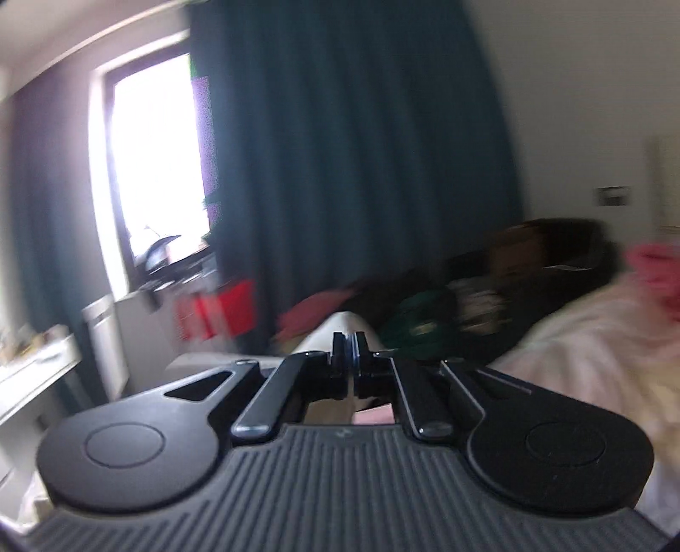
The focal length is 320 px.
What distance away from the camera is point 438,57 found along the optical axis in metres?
1.478

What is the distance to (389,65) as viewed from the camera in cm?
144.5

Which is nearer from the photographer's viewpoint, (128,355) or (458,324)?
(458,324)

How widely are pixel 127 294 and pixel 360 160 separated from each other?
1.475 meters

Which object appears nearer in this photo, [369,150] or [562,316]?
[562,316]

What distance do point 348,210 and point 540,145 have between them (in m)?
1.167

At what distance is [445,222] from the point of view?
1604 mm

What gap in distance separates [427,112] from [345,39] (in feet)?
1.998

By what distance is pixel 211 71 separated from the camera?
1307mm

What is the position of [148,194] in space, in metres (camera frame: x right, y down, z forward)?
(-1.087, -0.395, 1.469)

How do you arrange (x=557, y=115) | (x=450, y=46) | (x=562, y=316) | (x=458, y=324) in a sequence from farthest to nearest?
(x=450, y=46), (x=557, y=115), (x=458, y=324), (x=562, y=316)

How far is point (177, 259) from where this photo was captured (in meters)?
0.959

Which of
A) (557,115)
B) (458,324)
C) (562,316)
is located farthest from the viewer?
(557,115)

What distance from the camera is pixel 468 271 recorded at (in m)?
1.616

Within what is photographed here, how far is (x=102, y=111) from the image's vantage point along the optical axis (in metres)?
1.328

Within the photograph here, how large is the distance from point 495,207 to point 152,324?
80.10 inches

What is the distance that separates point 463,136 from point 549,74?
0.640 metres

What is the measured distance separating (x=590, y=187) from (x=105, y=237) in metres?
2.619

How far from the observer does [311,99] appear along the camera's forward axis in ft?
4.645

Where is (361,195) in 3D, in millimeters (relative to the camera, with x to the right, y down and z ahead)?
(79, -343, 1525)

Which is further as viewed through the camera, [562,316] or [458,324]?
[458,324]

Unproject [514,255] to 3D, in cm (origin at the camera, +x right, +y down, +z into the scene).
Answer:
(79.5, -4.9, 133.8)

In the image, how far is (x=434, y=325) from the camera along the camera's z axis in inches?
42.39
